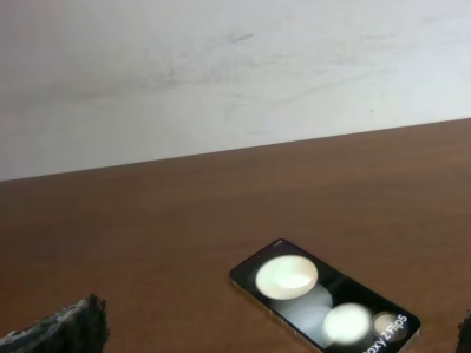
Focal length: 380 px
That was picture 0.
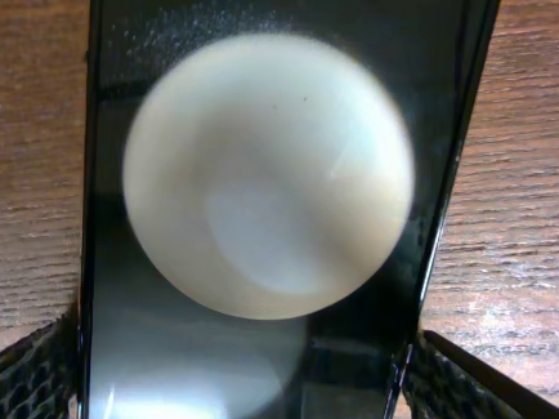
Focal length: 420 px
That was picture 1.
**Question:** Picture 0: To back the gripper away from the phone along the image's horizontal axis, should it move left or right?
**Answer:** Left

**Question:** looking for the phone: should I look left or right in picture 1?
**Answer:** Left

